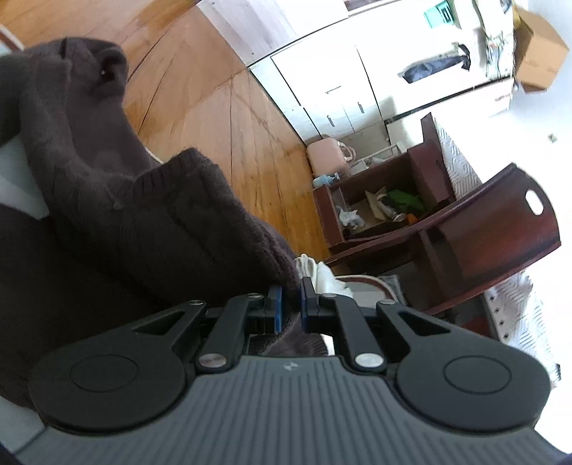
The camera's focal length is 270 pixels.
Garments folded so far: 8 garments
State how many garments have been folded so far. So far, 8 garments have been folded.
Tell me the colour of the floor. The floor is an orange-brown colour.
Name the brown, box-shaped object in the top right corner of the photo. a cardboard box
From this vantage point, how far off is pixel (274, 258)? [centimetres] 13.1 cm
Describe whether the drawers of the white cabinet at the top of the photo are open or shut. The white cabinet's drawers are shut.
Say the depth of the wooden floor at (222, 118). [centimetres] 67.5 cm
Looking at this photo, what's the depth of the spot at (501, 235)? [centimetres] 85.4 cm
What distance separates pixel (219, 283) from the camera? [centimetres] 14.1 cm
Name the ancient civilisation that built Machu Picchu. the Inca
